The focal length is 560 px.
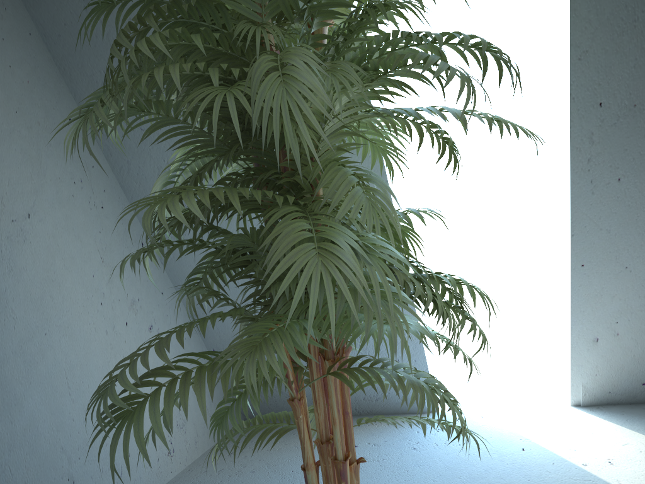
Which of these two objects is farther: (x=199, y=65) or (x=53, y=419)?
(x=53, y=419)

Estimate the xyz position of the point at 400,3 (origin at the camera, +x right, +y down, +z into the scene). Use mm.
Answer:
(148, -454, 1064)

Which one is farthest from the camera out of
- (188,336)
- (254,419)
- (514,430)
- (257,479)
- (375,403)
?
(375,403)

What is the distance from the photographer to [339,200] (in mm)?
921

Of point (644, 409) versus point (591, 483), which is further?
point (644, 409)

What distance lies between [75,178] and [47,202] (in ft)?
0.62

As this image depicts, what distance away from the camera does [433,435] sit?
8.67ft

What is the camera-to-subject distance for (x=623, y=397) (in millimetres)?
2732

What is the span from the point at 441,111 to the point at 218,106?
0.54 meters

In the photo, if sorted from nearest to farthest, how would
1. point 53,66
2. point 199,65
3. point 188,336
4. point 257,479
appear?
point 199,65
point 53,66
point 257,479
point 188,336

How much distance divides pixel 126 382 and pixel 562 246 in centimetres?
209

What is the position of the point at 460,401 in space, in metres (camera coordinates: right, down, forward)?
(0.76, 0.88, 3.06)

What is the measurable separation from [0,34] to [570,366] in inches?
106

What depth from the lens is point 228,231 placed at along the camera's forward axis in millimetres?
1248

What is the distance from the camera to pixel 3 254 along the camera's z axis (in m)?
1.74

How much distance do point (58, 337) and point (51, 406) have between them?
229mm

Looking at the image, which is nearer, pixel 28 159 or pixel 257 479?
pixel 28 159

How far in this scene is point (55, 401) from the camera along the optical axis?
1874 mm

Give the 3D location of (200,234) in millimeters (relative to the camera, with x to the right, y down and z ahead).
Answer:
(-264, -17, 1211)

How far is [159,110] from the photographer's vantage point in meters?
1.07

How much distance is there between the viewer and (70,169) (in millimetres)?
2085

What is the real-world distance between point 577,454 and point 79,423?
6.25 feet

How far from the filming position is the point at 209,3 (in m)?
1.12
